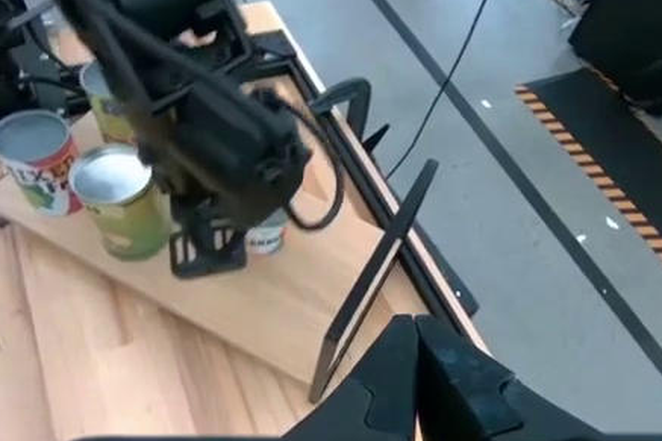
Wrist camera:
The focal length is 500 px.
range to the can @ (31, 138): 45.7 cm
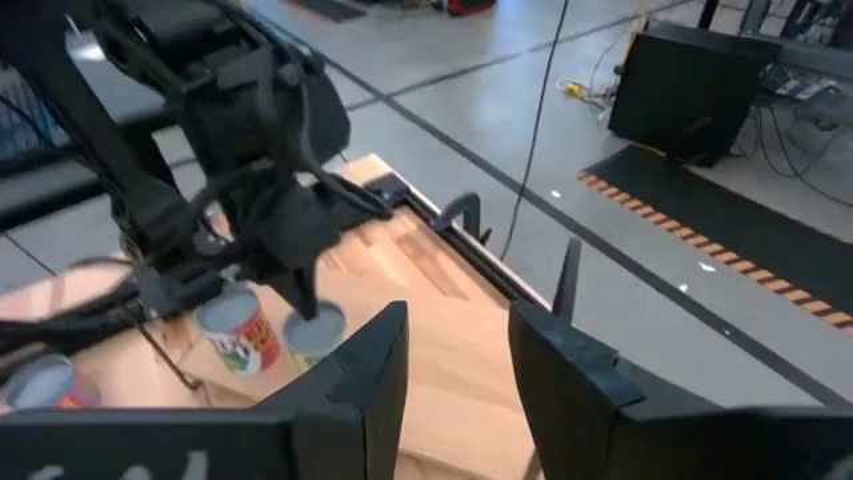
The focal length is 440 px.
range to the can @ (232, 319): 44.6 cm
